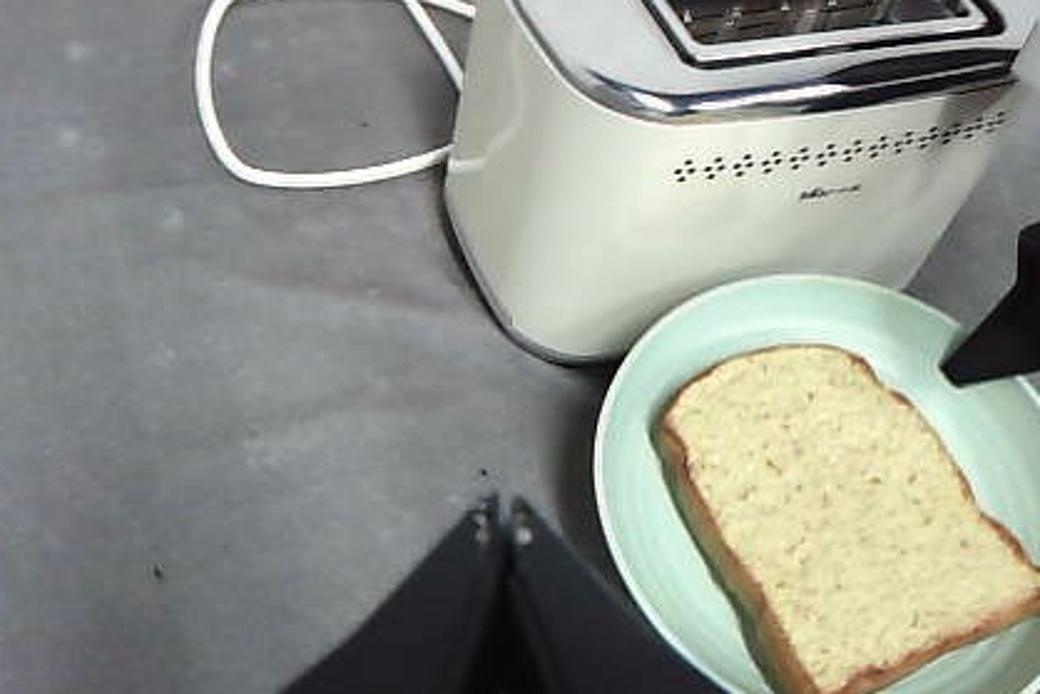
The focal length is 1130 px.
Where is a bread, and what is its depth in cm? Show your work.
Position in the image: (834, 516)
Edges: (765, 350), (929, 660)
Size in the image = sqrt((929 - 765)^2 + (660 - 350)^2) = 351 px
Real size: about 14.8 cm
Distance from the camera = focal length * real size / size in the image = 1130 * 14.8 / 351 = 47.6 cm
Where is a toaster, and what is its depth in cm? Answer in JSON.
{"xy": [668, 143], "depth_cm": 43.3}
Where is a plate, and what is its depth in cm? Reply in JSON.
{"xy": [998, 429], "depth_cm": 49.6}
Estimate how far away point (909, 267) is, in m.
0.571
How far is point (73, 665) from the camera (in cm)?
43.2
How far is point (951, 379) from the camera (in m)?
0.499
